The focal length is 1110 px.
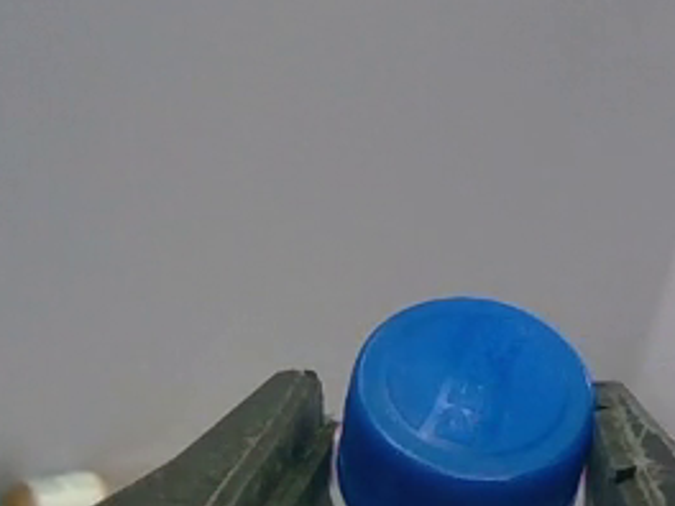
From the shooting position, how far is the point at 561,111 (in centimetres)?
89.1

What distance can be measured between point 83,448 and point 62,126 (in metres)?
0.248

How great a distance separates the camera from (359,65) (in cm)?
77.8

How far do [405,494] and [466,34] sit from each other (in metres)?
0.721

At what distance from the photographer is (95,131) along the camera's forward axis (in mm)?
711

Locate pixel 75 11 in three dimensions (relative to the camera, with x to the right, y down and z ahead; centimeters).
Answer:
(-14.8, -13.9, 66.8)

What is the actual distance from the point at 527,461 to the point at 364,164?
709mm

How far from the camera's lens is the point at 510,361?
0.128 m

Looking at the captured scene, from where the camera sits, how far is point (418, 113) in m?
0.824

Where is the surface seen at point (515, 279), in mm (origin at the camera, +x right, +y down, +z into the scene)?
(158, 23, 958)

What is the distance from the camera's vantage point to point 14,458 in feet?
2.612

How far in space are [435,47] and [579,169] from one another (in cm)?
20.3

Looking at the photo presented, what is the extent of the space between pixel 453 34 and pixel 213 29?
0.186 meters

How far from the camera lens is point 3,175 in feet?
2.283

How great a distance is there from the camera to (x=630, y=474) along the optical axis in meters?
0.104

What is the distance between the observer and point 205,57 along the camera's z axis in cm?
72.1

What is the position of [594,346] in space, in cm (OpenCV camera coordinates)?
(25.3, 9.1, 105.7)
